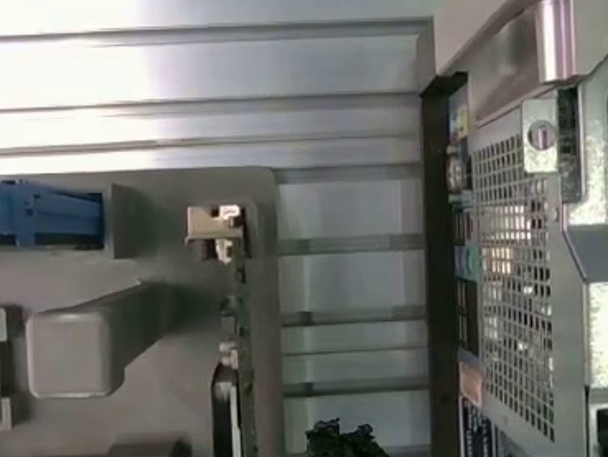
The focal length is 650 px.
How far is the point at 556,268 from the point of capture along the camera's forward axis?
21.2 cm

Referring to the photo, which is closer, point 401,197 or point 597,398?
point 597,398

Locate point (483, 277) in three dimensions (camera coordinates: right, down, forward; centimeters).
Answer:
(8.2, 2.3, 29.4)

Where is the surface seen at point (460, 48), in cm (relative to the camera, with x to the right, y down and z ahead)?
(6.4, -7.3, 26.5)

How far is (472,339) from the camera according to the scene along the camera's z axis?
314 millimetres

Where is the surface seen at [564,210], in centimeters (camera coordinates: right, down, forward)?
(8.4, -0.6, 20.8)

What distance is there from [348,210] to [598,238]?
17.0 centimetres

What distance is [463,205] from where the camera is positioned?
12.67 inches

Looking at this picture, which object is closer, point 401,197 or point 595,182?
point 595,182

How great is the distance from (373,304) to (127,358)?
0.517 feet

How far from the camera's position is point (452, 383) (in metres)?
0.341

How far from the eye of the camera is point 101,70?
35.7 centimetres

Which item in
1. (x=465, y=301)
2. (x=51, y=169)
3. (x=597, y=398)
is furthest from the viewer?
(x=51, y=169)

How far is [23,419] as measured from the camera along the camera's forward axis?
0.348m

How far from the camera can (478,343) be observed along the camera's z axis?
30.5cm

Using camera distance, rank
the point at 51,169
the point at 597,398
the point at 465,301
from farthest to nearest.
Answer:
the point at 51,169 → the point at 465,301 → the point at 597,398

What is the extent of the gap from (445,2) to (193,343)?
213mm

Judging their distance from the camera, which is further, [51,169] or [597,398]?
[51,169]

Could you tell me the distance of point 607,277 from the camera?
19.3 centimetres

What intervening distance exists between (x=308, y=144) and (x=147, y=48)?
102 millimetres

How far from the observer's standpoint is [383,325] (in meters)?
0.358

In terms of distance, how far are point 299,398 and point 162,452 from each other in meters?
0.078

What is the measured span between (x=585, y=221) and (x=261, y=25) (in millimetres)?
218
